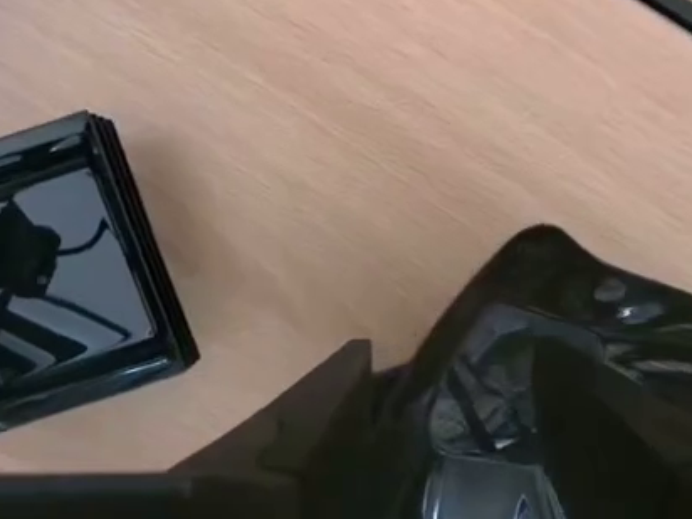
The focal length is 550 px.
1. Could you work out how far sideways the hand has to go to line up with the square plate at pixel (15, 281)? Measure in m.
left: 0.105 m
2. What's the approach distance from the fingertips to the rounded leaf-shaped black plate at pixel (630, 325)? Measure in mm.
about 16 mm
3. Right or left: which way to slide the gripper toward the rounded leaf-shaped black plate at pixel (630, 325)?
right
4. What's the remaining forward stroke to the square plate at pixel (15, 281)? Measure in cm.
about 2.5 cm
